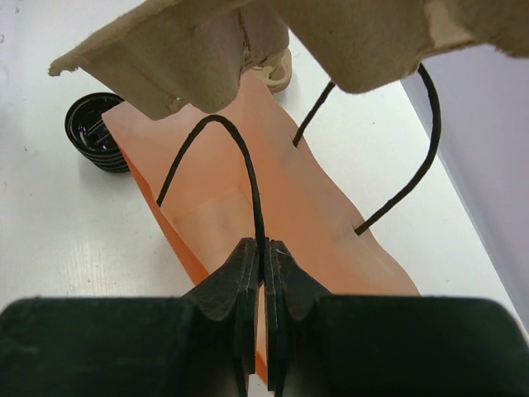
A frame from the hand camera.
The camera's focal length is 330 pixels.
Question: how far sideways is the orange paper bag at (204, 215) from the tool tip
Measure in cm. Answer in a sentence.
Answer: To be in line with the orange paper bag at (204, 215), the fingertips should slide 8.0 cm left.

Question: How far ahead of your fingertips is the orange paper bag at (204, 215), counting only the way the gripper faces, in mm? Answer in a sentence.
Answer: The forward offset of the orange paper bag at (204, 215) from the gripper's fingertips along the tool axis is 200 mm.

